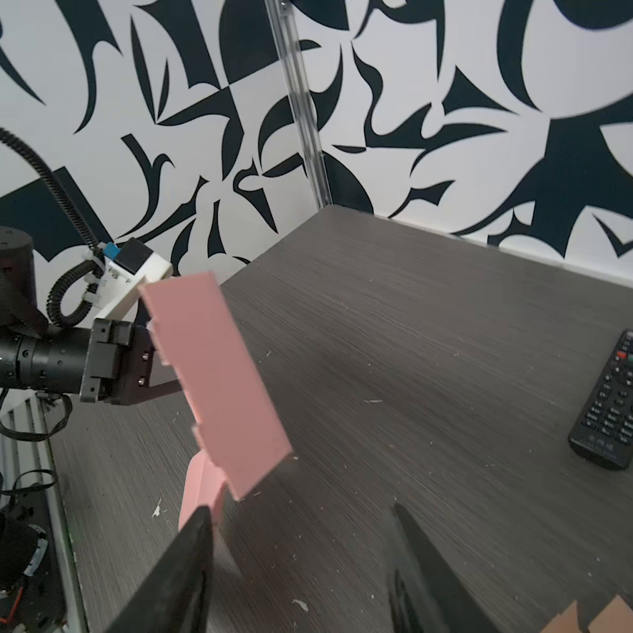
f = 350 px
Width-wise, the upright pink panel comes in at 3.7 centimetres.
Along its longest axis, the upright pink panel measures 9.6 centimetres.
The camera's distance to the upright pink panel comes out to 16.3 centimetres.
